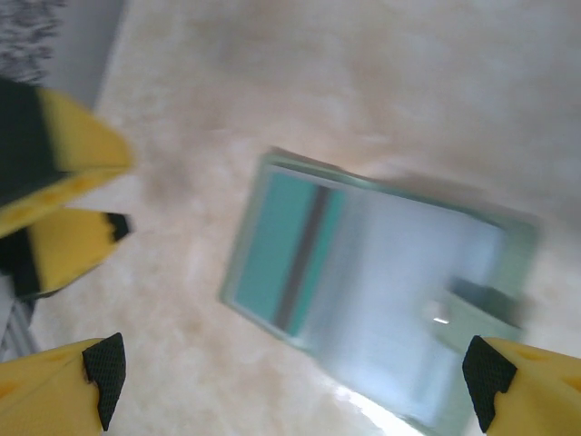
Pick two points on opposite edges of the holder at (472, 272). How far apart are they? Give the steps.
Real size ≈ 17.3 cm
Edges: (232, 254), (518, 340)
Size in the image = √((518 - 232)² + (340 - 254)²) = 299 px
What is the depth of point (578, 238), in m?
0.14
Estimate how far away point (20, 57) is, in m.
0.40
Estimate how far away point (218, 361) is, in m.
0.25
